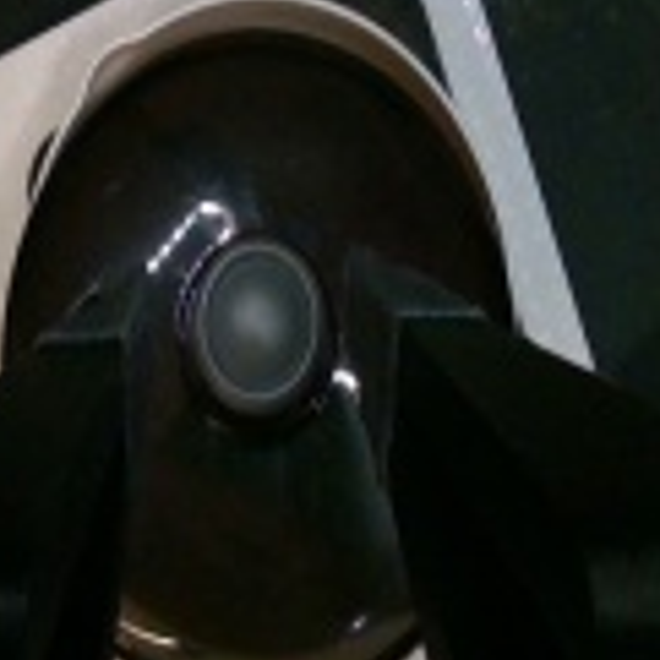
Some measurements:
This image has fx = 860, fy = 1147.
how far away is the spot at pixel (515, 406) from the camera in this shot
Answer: About 98mm.
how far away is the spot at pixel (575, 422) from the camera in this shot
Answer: About 94mm.
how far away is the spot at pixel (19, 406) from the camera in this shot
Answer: About 96mm.
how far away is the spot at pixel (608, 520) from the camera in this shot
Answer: About 80mm.
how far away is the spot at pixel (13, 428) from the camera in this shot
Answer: About 92mm.
